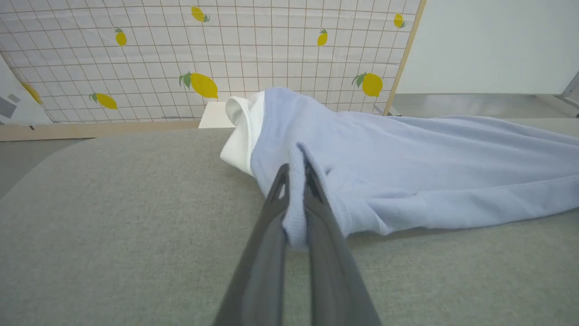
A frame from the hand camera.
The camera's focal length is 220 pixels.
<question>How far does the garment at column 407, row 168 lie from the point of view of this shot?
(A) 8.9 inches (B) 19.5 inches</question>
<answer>A</answer>
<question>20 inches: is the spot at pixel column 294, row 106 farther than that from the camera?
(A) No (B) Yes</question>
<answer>A</answer>
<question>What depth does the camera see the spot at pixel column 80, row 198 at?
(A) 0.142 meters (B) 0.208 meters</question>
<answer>B</answer>
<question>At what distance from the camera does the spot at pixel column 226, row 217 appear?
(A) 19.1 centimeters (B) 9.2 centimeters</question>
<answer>A</answer>
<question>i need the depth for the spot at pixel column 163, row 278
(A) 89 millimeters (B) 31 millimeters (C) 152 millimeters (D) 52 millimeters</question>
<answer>C</answer>
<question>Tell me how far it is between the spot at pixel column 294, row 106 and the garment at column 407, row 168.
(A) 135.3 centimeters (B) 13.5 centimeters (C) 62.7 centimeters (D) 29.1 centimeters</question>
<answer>B</answer>
